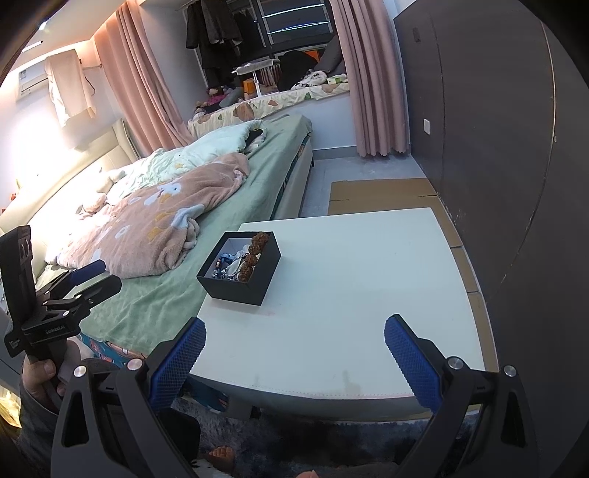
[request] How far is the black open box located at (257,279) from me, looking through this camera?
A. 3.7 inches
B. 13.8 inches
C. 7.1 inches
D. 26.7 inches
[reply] B.
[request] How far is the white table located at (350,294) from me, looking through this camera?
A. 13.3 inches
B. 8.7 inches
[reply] A.
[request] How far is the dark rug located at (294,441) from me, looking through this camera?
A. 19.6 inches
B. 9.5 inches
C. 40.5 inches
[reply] A.
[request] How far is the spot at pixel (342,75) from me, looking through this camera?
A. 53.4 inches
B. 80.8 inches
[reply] A.
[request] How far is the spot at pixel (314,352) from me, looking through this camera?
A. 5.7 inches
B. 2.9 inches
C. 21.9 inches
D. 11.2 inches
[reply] D.
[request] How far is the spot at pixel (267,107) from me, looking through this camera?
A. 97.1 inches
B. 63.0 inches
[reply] B.
